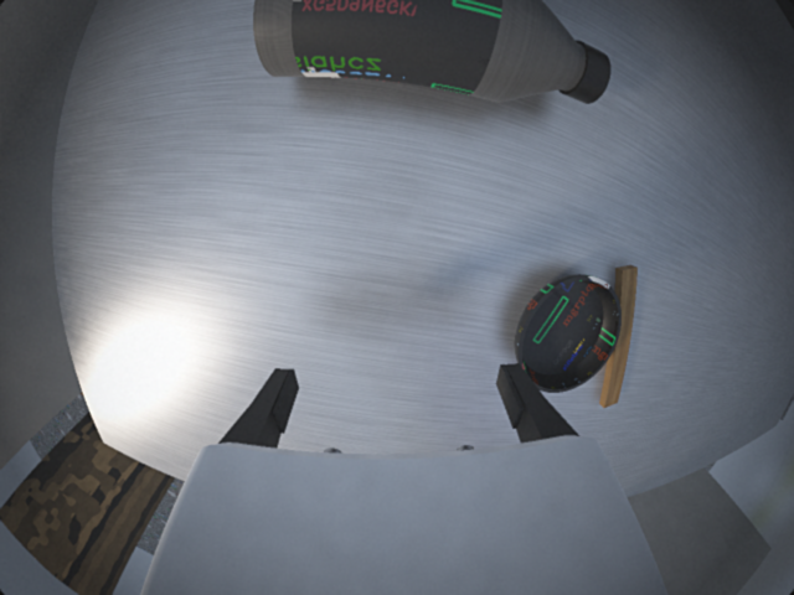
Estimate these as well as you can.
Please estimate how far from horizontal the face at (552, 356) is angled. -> 0 deg
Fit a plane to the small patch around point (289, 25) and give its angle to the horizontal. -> 40 deg
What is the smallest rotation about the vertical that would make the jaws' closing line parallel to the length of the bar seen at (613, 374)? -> 81 deg
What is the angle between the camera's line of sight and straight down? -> 18 deg
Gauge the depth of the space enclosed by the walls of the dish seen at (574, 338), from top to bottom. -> 0.013m
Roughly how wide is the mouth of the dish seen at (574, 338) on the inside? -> 0.069m
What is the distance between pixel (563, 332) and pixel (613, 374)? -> 0.064m
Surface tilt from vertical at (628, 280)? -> 88 deg
